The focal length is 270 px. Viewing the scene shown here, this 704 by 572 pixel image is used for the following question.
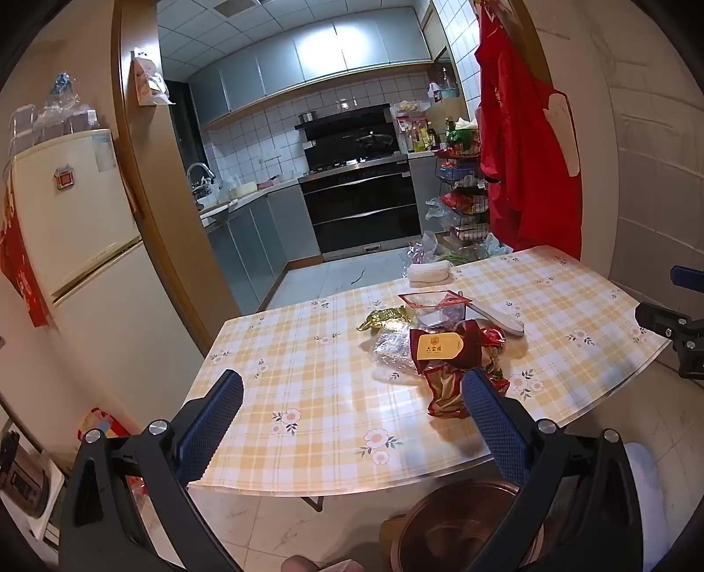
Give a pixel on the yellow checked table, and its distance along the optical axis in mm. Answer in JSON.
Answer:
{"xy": [308, 387], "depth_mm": 530}

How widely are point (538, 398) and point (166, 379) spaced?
116.7 cm

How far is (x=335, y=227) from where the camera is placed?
2284mm

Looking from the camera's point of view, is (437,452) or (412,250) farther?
(412,250)

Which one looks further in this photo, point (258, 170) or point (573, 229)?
point (258, 170)

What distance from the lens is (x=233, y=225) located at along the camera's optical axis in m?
1.594

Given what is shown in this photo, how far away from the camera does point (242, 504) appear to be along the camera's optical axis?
699 mm

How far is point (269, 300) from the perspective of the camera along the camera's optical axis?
198.2cm

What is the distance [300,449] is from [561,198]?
100.0 cm

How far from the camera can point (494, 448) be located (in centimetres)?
7.5

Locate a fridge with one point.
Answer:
(75,228)

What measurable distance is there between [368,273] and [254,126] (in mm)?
1964

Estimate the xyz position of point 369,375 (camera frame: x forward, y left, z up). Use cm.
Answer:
(52.4, -3.9, -16.5)

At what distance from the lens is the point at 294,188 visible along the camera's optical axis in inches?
83.01

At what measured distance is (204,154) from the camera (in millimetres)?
2288

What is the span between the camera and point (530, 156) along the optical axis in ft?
2.110

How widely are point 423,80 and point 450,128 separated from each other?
126.7 centimetres

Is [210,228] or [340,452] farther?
[210,228]

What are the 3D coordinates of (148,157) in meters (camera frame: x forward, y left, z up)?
(0.768, 0.821, 0.548)
